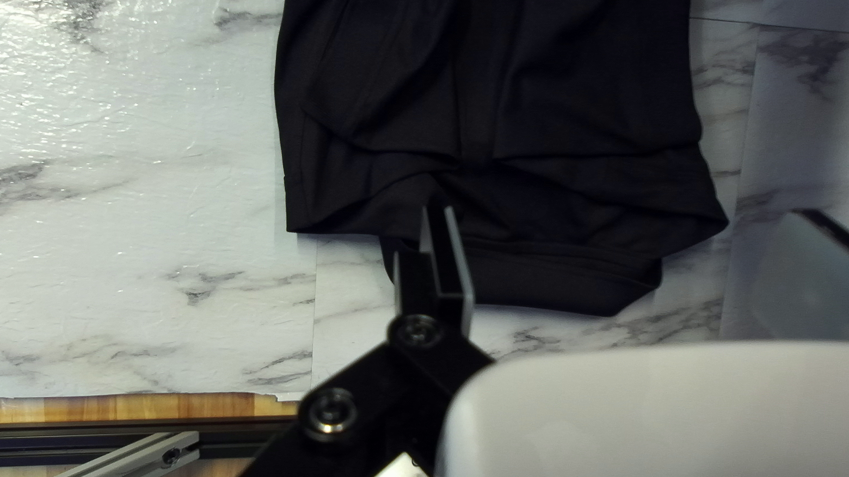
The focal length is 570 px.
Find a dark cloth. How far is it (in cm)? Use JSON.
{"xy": [485, 55], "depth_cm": 37.4}
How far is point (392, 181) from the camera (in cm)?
35.7
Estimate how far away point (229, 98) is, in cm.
36.3
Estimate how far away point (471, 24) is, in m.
0.370
